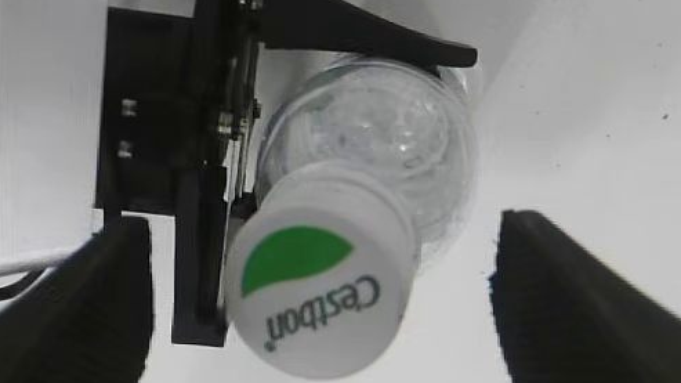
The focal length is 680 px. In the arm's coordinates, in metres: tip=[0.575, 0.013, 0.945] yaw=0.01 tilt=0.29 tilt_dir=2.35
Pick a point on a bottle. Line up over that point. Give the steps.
Bottle: at (336, 183)
Spot straight below the gripper: (325, 265)
Error right in the picture ~ 0.002 m
Error up in the picture ~ 0.017 m
Picture right, in the arm's axes = (cos(yaw), sin(yaw)) = (cos(0.01), sin(0.01)) = (1.000, 0.010)
Picture up, in the arm's axes = (-sin(yaw), cos(yaw)) = (-0.010, 1.000)
Move = error right * picture right + error up * picture up = 0.002 * (1.000, 0.010) + 0.017 * (-0.010, 1.000) = (0.002, 0.017) m
Target = tip + move = (0.575, 0.013) + (0.002, 0.017) = (0.577, 0.030) m
Length of the move = sqrt(0.002**2 + 0.017**2) = 0.017 m
Lined up already (within 0.02 m)? 0.017 < 0.02, so yes
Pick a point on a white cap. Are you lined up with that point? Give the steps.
White cap: at (323, 259)
Spot straight below the gripper: (325, 265)
Error right in the picture ~ 0.003 m
Error up in the picture ~ 0.008 m
Picture right, in the arm's axes = (cos(yaw), sin(yaw)) = (cos(0.01), sin(0.01)) = (1.000, 0.010)
Picture up, in the arm's axes = (-sin(yaw), cos(yaw)) = (-0.010, 1.000)
Move = error right * picture right + error up * picture up = 0.003 * (1.000, 0.010) + 0.008 * (-0.010, 1.000) = (0.003, 0.008) m
Target = tip + move = (0.575, 0.013) + (0.003, 0.008) = (0.578, 0.021) m
Length of the move = sqrt(0.003**2 + 0.008**2) = 0.009 m
Lined up (within 0.02 m)? 0.009 < 0.02, so yes
